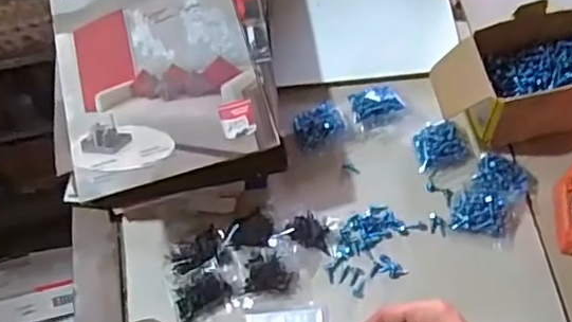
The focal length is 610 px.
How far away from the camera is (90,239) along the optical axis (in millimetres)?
733

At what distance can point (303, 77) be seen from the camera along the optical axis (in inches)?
30.84

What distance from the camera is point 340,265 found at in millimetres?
684

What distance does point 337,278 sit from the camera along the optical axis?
26.74 inches

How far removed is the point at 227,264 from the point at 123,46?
0.902ft

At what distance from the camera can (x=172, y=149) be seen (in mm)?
645

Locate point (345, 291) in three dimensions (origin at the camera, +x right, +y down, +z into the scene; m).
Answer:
(0.066, 0.145, 0.673)

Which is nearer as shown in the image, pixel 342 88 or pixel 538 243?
pixel 538 243

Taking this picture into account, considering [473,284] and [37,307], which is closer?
[473,284]

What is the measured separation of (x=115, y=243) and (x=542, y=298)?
49.1 centimetres

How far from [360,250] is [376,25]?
1.011ft

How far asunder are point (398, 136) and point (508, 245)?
0.598ft

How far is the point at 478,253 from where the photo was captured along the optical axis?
0.67 meters

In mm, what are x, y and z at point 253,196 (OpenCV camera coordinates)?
(-38, 41, 714)

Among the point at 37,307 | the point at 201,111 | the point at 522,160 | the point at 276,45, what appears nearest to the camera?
the point at 201,111

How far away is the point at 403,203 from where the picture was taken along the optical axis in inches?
27.94

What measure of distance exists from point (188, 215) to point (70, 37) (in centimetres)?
24.7

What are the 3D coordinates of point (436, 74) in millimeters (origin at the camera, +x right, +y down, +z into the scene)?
(174, -100, 701)

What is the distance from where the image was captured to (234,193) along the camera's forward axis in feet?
2.35

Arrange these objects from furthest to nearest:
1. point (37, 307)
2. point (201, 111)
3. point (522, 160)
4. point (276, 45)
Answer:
point (37, 307)
point (276, 45)
point (522, 160)
point (201, 111)

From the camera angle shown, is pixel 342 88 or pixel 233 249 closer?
pixel 233 249

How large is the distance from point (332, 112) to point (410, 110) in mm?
97

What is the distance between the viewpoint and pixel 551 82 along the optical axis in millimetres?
731
